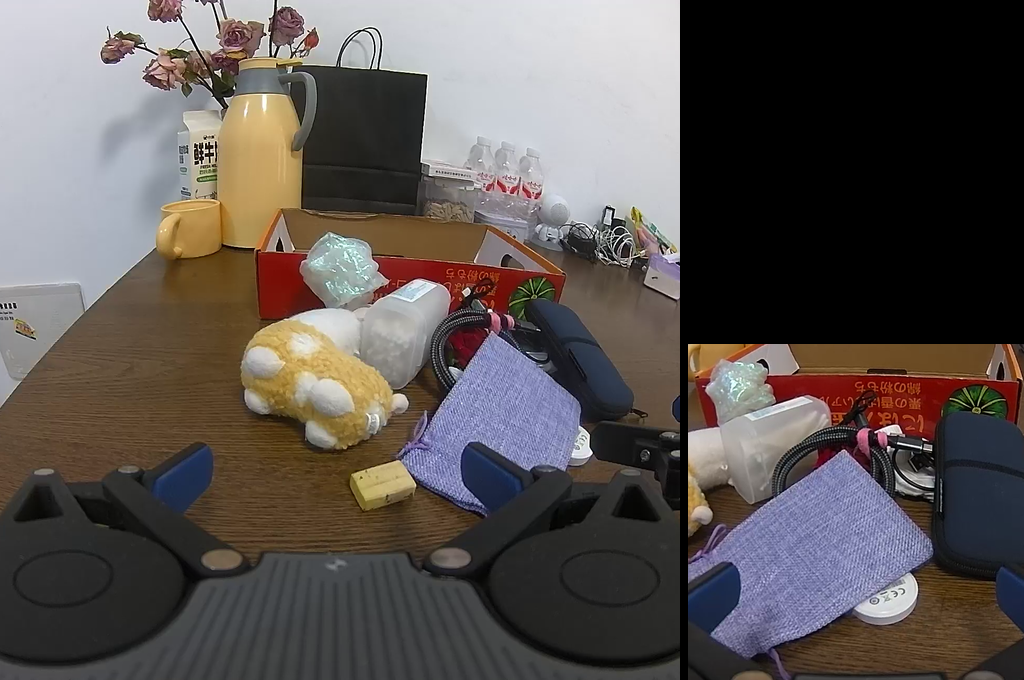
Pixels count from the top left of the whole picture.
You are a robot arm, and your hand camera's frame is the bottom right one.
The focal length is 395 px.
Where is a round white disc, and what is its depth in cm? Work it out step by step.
Location: (887, 602)
Endpoints: (864, 622), (918, 588)
Apparent size = √((918 − 864)² + (622 − 588)²) = 64 px
True size ≈ 3.5 cm
Distance from the camera = focal length × true size ÷ apparent size = 395 × 3.5 ÷ 64 = 21.6 cm
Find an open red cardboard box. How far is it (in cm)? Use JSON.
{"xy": [975, 396], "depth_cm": 32.5}
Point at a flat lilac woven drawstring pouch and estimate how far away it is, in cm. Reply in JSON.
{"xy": [816, 552], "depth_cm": 22.7}
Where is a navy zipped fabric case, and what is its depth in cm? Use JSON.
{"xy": [985, 497], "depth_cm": 23.7}
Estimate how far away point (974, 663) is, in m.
0.178
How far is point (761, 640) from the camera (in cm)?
18.9
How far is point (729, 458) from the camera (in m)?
0.299
